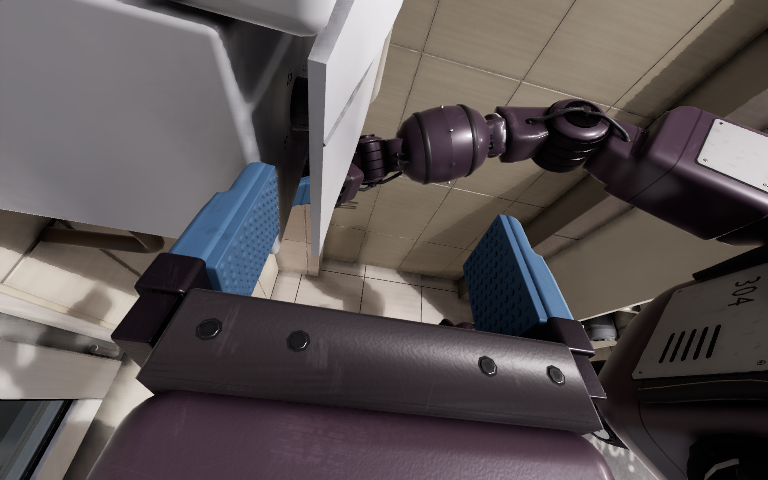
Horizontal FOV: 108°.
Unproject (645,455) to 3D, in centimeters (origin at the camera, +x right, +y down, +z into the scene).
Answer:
(30.2, 24.9, 32.7)

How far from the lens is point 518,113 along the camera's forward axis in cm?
47.8

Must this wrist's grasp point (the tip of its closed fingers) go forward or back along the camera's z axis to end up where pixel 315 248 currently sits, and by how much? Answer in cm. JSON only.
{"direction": "forward", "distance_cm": 7.3}

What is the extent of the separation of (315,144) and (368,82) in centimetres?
8.8

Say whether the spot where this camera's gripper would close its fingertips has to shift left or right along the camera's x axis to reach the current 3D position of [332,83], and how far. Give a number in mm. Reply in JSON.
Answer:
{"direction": "left", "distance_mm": 19}

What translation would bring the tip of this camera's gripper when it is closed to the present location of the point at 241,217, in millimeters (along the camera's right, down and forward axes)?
(-44, 1, -42)

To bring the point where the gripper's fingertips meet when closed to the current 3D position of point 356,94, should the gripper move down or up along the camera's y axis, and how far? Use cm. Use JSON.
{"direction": "up", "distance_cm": 6.9}

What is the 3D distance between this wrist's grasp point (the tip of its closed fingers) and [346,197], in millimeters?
298

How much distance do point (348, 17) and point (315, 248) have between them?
13.7cm

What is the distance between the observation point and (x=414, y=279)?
171.4 centimetres

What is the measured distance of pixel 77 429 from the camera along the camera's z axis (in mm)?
514

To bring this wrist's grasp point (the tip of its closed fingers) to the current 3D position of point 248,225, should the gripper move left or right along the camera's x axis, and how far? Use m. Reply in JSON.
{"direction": "left", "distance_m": 0.043}

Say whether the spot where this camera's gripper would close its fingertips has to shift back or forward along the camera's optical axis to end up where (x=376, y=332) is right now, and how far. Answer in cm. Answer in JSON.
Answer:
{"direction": "back", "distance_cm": 6.6}

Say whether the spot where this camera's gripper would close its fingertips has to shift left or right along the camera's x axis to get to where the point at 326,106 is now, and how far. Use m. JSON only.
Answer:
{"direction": "left", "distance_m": 0.021}

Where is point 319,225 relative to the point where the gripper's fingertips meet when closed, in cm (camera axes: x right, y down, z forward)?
(-4.0, -0.1, 4.5)

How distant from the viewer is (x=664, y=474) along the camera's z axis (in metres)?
0.32

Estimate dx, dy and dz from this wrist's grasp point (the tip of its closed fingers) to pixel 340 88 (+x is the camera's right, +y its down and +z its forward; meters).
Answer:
(-0.018, -0.055, -0.014)

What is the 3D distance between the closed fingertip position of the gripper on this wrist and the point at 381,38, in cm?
10.2

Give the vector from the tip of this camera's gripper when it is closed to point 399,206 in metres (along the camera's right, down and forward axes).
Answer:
(0.064, -0.130, 1.037)

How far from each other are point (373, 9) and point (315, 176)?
0.09 metres
